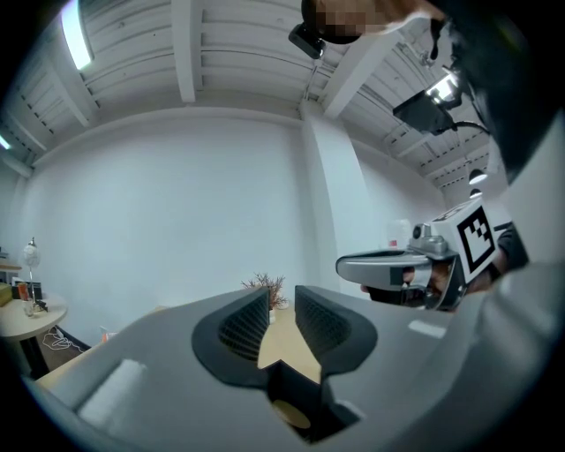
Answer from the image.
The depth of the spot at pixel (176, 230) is 33.1 in.
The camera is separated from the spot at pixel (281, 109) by 53.4 in.
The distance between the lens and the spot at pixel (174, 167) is 36.8 in.
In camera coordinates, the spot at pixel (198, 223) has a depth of 35.7 in.
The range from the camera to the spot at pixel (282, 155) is 50.8 in.
